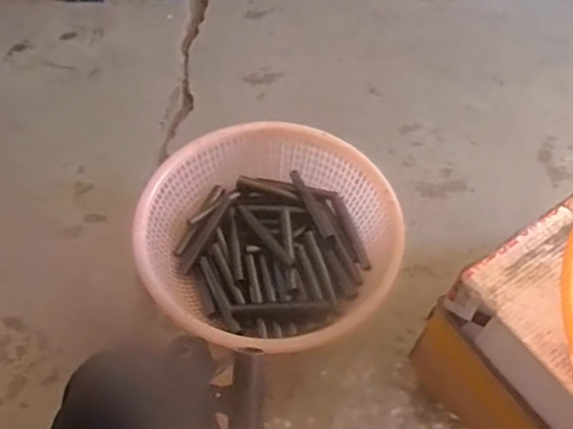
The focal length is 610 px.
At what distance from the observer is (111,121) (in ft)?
3.927

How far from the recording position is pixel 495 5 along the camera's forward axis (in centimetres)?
143.6

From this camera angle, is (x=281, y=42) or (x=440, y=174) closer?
(x=440, y=174)

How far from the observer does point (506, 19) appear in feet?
4.617

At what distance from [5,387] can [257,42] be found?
0.844 meters

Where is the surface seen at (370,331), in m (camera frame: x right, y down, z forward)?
(0.137, 0.192, 0.975)

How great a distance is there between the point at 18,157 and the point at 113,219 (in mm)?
234

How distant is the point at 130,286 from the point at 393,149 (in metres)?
0.548

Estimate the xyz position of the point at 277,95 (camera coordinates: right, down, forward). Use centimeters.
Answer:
(-1.7, -24.1, 125.4)

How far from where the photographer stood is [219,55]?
1.313 meters

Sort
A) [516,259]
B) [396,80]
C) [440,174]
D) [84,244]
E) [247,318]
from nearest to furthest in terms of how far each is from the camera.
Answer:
[516,259], [247,318], [84,244], [440,174], [396,80]

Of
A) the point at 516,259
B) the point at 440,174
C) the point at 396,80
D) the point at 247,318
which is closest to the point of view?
the point at 516,259

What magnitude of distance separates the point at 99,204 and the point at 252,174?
0.909 feet

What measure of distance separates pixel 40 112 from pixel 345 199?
61.6 cm

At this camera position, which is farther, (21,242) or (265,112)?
(265,112)

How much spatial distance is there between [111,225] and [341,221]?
399mm

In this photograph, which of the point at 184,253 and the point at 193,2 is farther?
the point at 193,2

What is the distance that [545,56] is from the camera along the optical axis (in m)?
1.340

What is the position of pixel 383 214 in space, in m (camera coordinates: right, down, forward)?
(0.156, 0.003, 0.972)

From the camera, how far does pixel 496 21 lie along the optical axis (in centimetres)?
140.1

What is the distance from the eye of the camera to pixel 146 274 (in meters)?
0.816

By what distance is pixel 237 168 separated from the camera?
41.65 inches

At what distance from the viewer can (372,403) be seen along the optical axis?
86.0 cm
